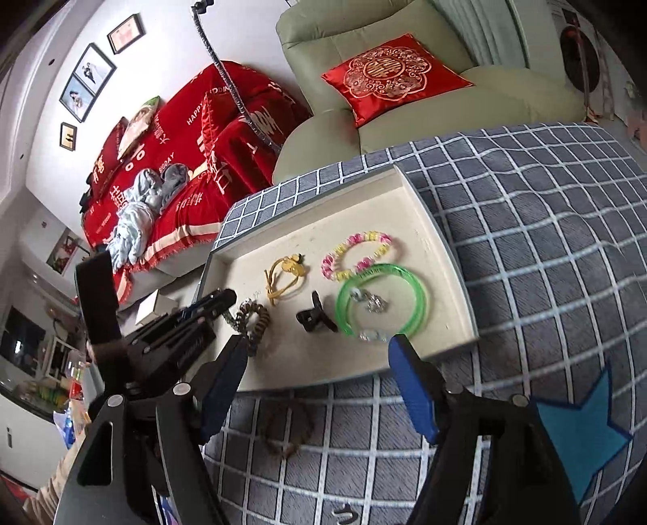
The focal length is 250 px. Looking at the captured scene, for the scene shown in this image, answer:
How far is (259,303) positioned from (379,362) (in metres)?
0.146

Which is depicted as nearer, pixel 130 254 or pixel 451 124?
pixel 451 124

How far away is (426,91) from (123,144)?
182.2cm

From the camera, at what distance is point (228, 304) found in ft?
0.768

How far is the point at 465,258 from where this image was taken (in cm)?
19.2

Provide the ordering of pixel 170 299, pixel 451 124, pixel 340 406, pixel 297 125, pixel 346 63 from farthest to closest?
pixel 170 299 → pixel 297 125 → pixel 346 63 → pixel 451 124 → pixel 340 406

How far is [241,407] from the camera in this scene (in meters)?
0.223

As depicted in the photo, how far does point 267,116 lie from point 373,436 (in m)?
1.167

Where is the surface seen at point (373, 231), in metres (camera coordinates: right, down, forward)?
(0.060, -0.048, 0.259)

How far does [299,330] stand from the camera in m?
0.237

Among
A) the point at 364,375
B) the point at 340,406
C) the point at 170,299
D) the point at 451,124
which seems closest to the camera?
the point at 364,375

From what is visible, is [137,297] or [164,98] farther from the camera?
[137,297]

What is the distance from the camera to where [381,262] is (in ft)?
0.762

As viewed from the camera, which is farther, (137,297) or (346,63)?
(137,297)

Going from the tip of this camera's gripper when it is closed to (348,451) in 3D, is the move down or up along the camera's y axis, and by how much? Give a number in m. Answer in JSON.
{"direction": "down", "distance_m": 0.099}

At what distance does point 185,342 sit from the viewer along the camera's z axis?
154mm

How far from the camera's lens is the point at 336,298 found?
23.6cm

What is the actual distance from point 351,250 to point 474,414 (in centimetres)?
21.1

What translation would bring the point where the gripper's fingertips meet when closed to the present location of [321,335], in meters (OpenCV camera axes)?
(0.003, 0.018, 0.093)

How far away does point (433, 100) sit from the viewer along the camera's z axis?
51.2cm

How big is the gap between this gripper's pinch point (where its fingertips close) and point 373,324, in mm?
87

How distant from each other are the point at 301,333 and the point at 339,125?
691 mm

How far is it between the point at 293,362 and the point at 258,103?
1183 mm

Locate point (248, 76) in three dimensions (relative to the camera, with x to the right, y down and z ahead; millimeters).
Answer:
(-380, -1119, 1023)

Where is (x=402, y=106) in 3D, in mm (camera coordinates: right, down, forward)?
(249, -493, 571)

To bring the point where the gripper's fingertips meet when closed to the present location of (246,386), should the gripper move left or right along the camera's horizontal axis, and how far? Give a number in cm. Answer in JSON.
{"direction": "left", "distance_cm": 7.4}

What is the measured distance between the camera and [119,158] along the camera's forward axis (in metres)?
1.216
